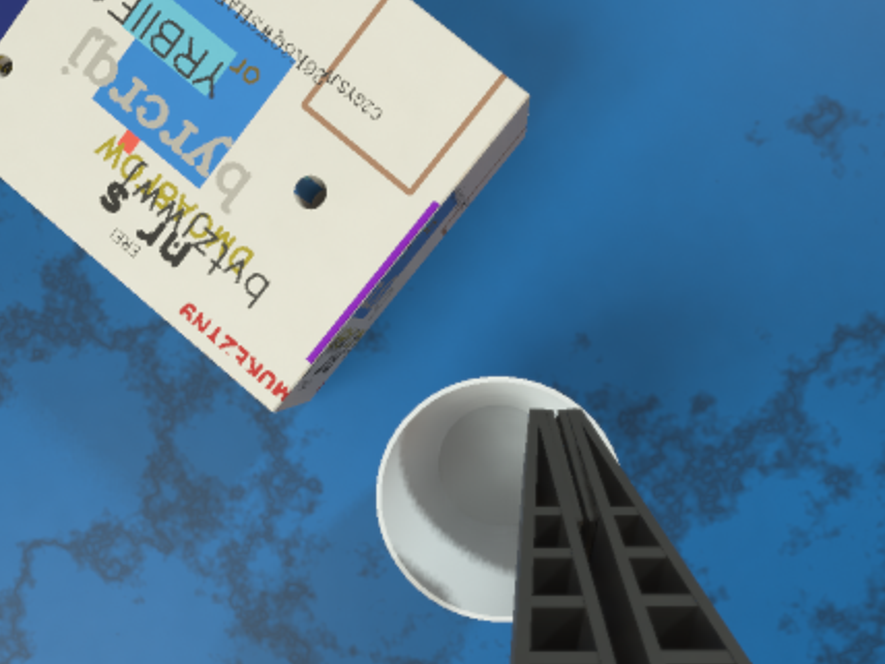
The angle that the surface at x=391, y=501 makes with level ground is 82 degrees.
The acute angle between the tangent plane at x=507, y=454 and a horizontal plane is 0 degrees.
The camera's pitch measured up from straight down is 5 degrees.
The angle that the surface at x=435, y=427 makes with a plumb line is 16 degrees.
